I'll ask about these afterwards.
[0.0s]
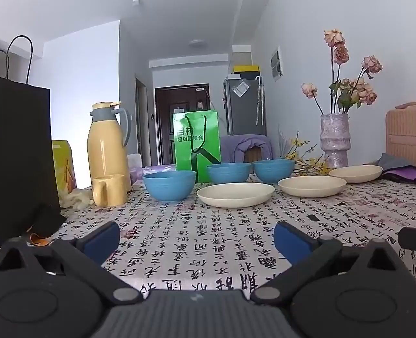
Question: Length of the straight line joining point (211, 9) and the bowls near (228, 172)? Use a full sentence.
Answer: The distance separating point (211, 9) and the bowls near (228, 172) is roughly 3.03 metres.

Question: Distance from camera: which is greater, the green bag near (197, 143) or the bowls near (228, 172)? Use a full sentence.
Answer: Out of the green bag near (197, 143) and the bowls near (228, 172), the one further from the camera is the green bag.

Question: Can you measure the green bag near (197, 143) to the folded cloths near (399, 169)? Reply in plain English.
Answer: Straight-line distance, the green bag near (197, 143) to the folded cloths near (399, 169): 0.74 metres.

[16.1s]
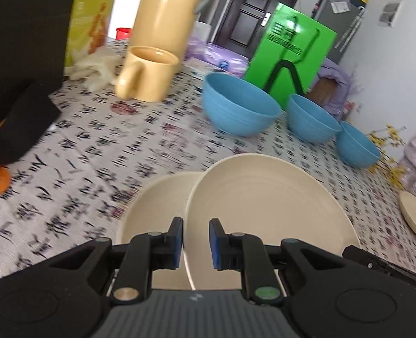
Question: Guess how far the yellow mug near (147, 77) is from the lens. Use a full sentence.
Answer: Judging by eye, the yellow mug near (147, 77) is 0.37 metres from the camera.

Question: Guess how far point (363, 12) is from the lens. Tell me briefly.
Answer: Point (363, 12) appears at a camera distance of 2.12 metres.

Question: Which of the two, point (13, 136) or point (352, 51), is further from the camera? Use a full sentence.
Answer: Between point (13, 136) and point (352, 51), the more distant from the lens is point (352, 51).

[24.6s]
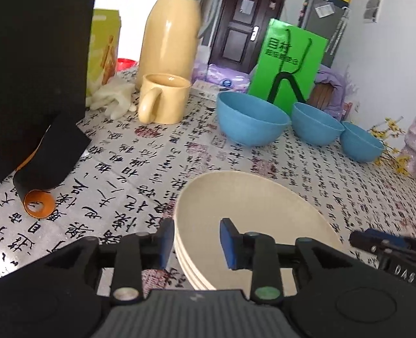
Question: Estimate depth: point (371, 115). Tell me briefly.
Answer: Point (371, 115) has a depth from the camera of 1.60 metres.

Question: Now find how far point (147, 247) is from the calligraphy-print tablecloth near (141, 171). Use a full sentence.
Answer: Measured in 3D, the distance from the calligraphy-print tablecloth near (141, 171) to point (147, 247) is 0.24 metres.

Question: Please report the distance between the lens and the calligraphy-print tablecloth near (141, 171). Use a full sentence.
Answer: The distance from the camera to the calligraphy-print tablecloth near (141, 171) is 0.32 metres.

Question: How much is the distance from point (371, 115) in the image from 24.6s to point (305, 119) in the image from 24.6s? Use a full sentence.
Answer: Going straight from point (371, 115) in the image from 24.6s to point (305, 119) in the image from 24.6s covers 1.57 metres.

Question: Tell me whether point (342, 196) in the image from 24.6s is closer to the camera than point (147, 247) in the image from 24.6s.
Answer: no

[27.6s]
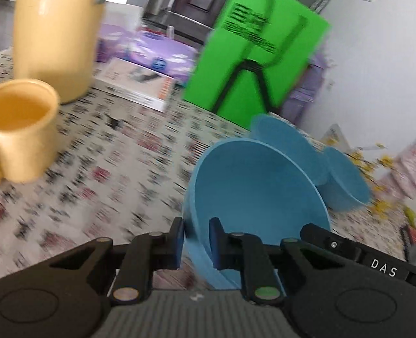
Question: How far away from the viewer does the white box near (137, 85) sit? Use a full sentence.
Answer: The camera sees the white box near (137, 85) at a depth of 0.38 metres.

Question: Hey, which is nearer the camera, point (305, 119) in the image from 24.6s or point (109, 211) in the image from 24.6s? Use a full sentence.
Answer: Between point (305, 119) in the image from 24.6s and point (109, 211) in the image from 24.6s, the one closer to the camera is point (109, 211) in the image from 24.6s.

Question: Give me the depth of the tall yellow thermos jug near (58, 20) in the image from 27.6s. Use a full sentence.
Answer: From where the picture was taken, the tall yellow thermos jug near (58, 20) in the image from 27.6s is about 0.21 metres away.

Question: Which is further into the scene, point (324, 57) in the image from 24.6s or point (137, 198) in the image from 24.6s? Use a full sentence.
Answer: Between point (137, 198) in the image from 24.6s and point (324, 57) in the image from 24.6s, the one that lies farther from the camera is point (324, 57) in the image from 24.6s.

